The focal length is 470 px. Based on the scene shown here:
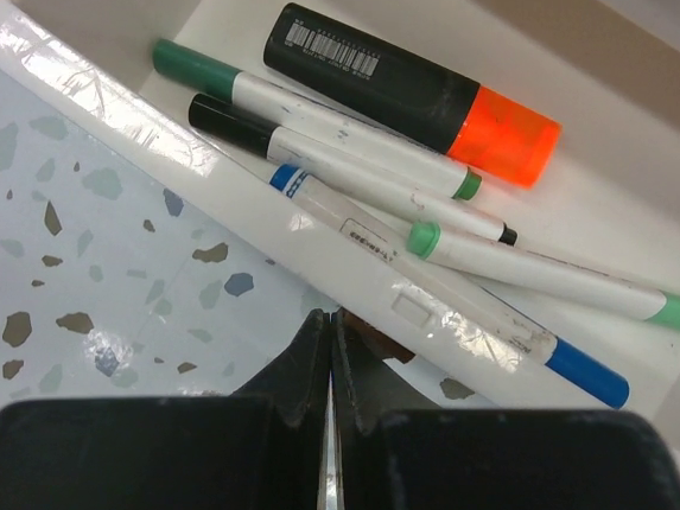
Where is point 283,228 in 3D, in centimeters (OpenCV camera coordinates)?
(-1.7, -0.8, 14.0)

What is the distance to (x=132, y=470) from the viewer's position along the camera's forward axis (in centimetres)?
3.0

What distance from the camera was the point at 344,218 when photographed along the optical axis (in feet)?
0.673

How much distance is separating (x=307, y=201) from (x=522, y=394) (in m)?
0.116

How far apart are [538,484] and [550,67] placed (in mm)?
237

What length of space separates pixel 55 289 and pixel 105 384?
5.7cm

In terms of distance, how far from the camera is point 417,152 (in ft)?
0.697

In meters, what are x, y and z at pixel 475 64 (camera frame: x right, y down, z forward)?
(0.065, -0.092, 0.226)

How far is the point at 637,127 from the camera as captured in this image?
8.80 inches

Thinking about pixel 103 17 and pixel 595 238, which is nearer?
pixel 103 17

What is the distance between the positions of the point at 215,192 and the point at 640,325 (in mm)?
213

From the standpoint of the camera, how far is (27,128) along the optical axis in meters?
0.249

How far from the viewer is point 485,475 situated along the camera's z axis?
0.030 meters

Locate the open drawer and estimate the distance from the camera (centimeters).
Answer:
[76, 72], 14.1 centimeters

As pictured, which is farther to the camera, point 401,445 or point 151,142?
point 151,142

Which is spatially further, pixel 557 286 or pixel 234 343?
pixel 234 343

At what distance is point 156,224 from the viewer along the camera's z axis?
25.1cm

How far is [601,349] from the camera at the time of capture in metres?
0.229
